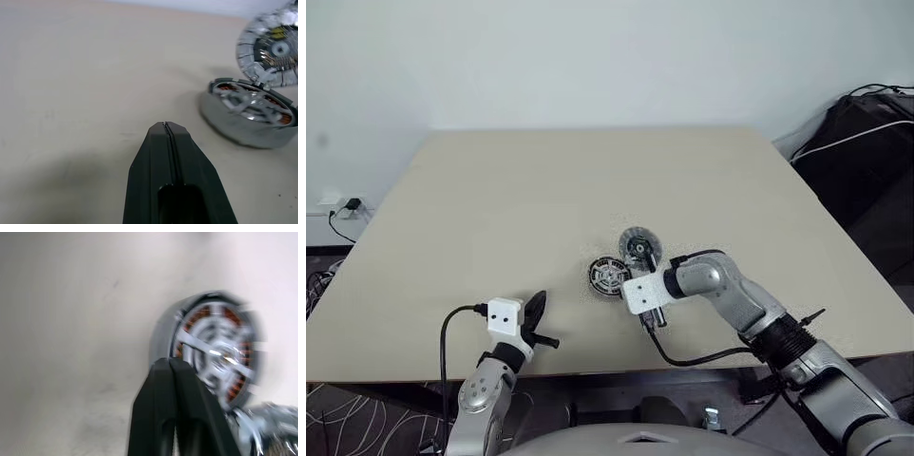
From the lens, the housing at x=210, y=349 is about 12.4 centimeters away.
The point at x=213, y=385 and the point at x=245, y=403 sit about 3.6 centimeters from each other.
distance from the rotor at x=218, y=354 to the housing at x=210, y=349 is roughly 0.7 centimeters
